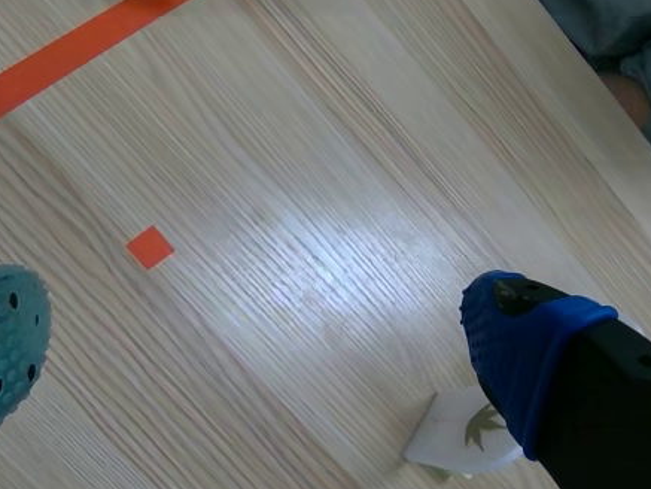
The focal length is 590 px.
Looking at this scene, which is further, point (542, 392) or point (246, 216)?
point (246, 216)

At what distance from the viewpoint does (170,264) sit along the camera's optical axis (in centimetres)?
33.7

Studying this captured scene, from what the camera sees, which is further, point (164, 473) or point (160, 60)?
point (160, 60)

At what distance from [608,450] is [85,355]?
0.927ft

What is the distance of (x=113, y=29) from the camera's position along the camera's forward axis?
1.164 ft

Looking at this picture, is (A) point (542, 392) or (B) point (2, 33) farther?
(B) point (2, 33)

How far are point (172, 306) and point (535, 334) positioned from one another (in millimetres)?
264

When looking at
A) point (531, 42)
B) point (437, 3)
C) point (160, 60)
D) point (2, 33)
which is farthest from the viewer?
point (531, 42)

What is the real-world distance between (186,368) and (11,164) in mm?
148

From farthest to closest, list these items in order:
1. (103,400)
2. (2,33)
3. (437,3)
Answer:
(437,3), (2,33), (103,400)

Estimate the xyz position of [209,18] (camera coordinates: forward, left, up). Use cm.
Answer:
(38.3, 7.6, 14.6)

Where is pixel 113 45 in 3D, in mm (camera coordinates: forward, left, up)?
(353, 128, 120)

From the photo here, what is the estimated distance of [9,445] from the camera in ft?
0.93

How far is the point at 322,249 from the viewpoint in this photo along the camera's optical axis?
37.9 centimetres

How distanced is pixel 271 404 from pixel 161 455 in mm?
69

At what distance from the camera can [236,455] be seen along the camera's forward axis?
1.072 ft

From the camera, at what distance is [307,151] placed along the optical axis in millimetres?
391

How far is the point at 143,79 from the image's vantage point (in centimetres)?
35.6

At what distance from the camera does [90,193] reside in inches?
12.88

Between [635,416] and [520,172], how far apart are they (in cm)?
40.9

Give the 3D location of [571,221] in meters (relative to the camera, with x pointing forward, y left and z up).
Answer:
(0.475, -0.198, 0.018)

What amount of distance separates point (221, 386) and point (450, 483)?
6.62 inches

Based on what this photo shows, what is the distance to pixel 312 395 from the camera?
35.3 centimetres
